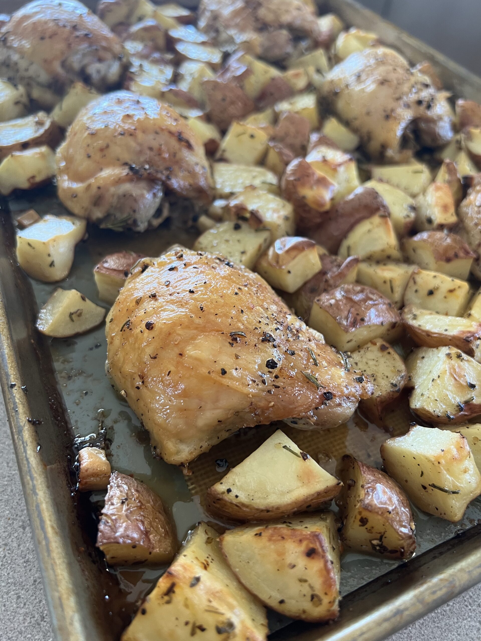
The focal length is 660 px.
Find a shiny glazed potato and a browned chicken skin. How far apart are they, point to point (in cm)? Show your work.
Shiny glazed potato: pixel (272, 484), depth: about 25.1 cm
Browned chicken skin: pixel (218, 356), depth: about 26.5 cm
Offset in the image plane: about 5.3 cm
Depth offset = 26.5 - 25.1 = 1.4 cm
Distance = sqrt(offset in the image plane^2 + depth offset^2) = sqrt(5.3^2 + 1.4^2) = 5.5 cm
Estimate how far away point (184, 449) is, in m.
0.266
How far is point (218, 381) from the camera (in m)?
0.261
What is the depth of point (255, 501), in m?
0.248
